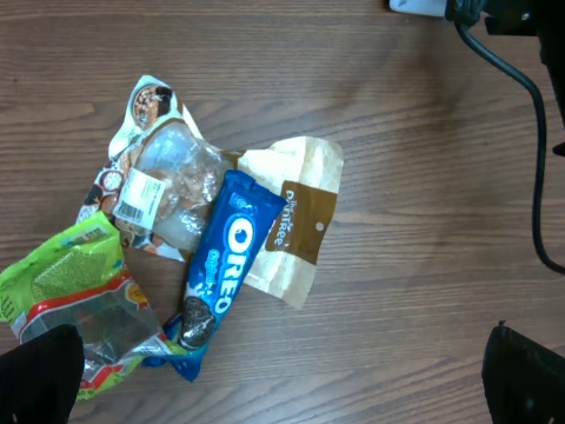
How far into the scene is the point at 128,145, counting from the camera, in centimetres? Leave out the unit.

33.3

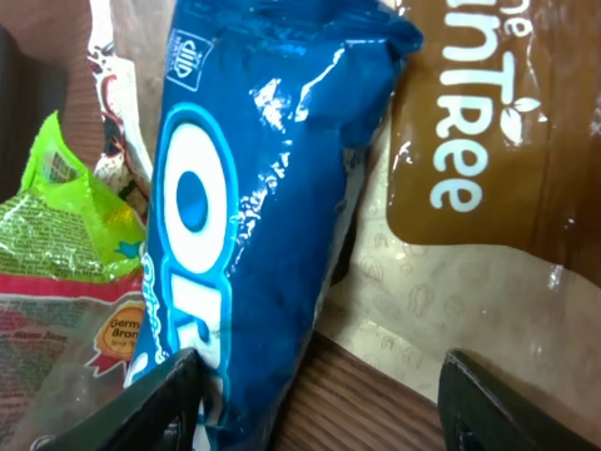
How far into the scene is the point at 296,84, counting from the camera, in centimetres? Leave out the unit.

7.3

